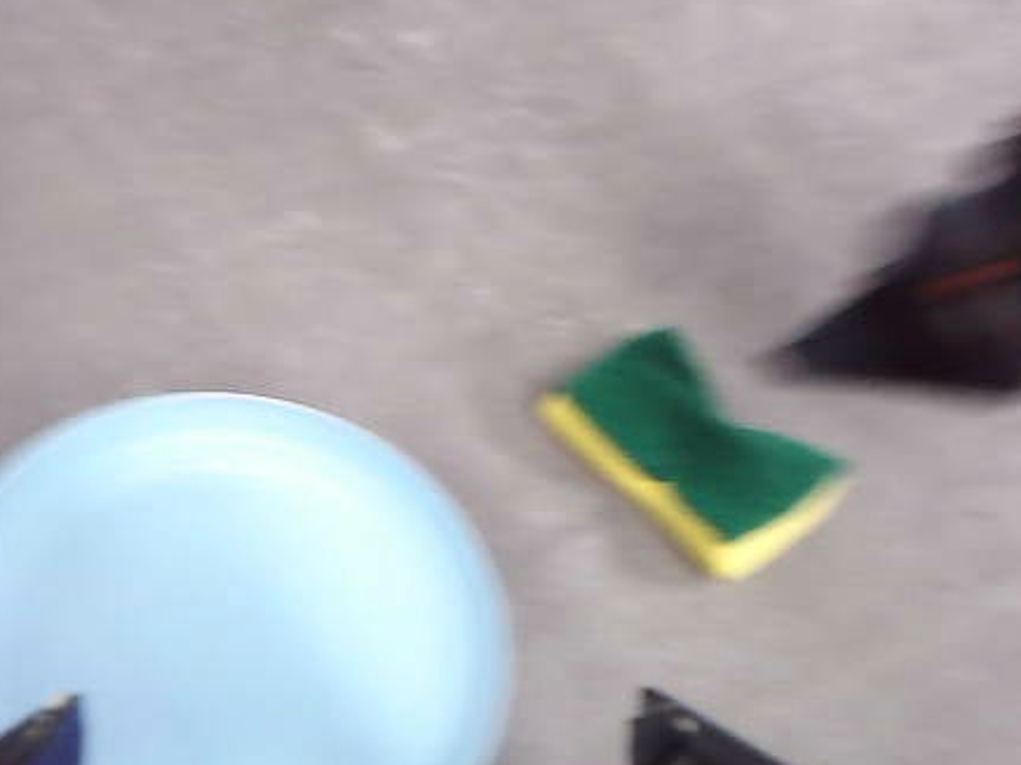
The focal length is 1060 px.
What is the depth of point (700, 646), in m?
0.420
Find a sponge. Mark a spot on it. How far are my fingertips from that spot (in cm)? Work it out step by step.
Where the fingertips would meet: pixel (357, 728), depth ≈ 13.3 cm
Sponge: pixel (693, 447), depth ≈ 43.5 cm
Forward = object depth − fingertip depth = 43.5 − 13.3 = 30.2 cm
Right of the fingertips ≈ 13.7 cm
Down from the fingertips ≈ -5.4 cm
Distance = √(forward² + right² + down²) = √(30.2² + 13.7² + (-5.4)²) = 33.6 cm
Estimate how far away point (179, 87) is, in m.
0.560
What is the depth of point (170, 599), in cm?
39.5
